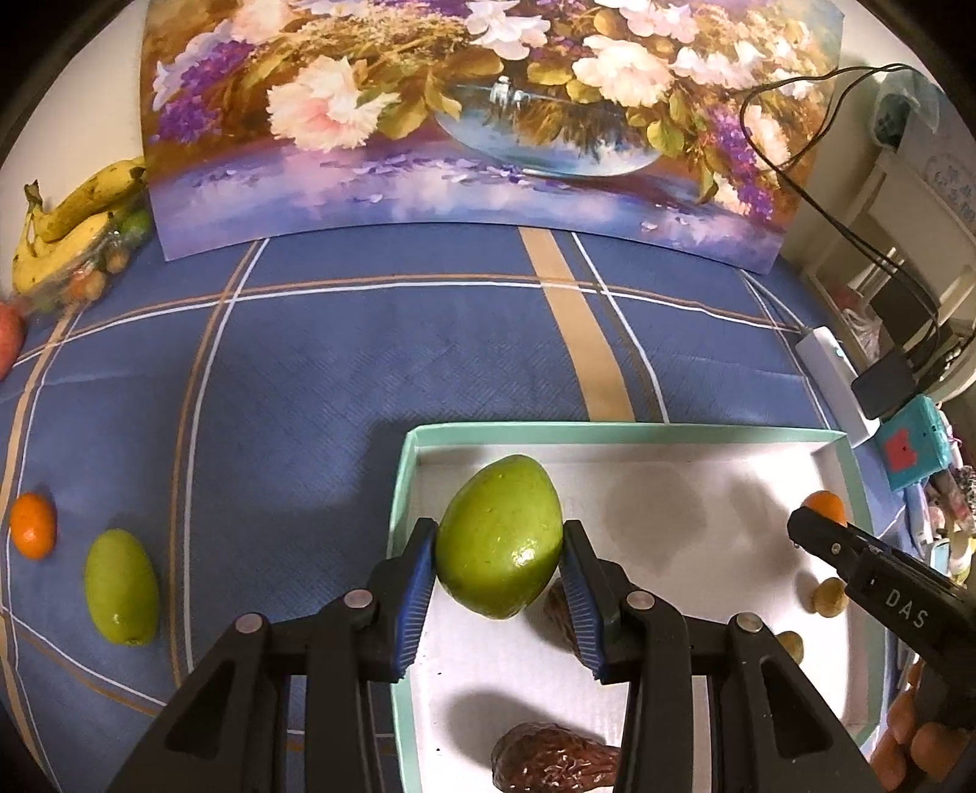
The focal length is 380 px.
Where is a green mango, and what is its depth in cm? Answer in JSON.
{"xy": [498, 537], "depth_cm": 9.6}
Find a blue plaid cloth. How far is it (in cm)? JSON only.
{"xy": [366, 379], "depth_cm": 16.8}
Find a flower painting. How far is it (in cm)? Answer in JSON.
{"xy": [476, 116], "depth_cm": 18.1}
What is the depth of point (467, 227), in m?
0.242
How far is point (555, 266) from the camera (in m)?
0.233
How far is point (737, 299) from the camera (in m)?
0.273
